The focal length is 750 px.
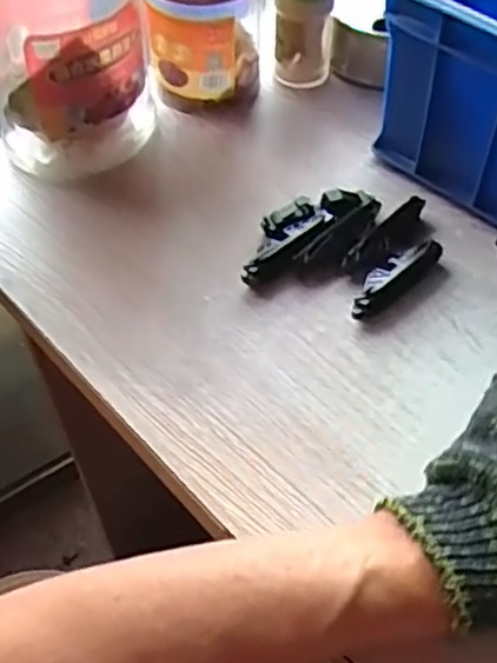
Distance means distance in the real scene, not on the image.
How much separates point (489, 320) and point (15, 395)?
1.080 m

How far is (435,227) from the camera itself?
522 millimetres

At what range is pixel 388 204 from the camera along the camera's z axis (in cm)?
52.7

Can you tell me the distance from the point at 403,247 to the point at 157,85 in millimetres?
242

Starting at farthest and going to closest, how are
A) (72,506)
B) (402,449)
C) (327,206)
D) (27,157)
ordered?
1. (72,506)
2. (27,157)
3. (327,206)
4. (402,449)

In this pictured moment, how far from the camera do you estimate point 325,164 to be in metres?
0.582

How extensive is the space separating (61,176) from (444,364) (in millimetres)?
310

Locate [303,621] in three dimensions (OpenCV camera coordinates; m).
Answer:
(0.023, 0.121, 0.300)

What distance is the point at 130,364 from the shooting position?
0.450 meters

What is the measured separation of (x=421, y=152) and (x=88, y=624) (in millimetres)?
392

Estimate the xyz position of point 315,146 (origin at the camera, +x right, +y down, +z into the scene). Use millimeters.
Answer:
(52, -142, 603)

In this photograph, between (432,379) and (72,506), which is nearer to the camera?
(432,379)

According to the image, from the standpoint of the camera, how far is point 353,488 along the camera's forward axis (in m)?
0.395

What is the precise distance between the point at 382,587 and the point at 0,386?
114.7 cm

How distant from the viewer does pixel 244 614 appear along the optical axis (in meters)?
0.296

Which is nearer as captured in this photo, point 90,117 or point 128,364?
point 128,364

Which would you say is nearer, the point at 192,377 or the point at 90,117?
the point at 192,377

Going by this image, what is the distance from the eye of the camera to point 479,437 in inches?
13.99

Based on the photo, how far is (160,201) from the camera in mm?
572

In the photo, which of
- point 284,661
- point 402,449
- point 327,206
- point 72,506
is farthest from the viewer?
point 72,506

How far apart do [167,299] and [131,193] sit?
11.9 cm

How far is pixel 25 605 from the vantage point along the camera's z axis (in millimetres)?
278

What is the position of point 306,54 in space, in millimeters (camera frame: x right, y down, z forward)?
(46, -214, 614)
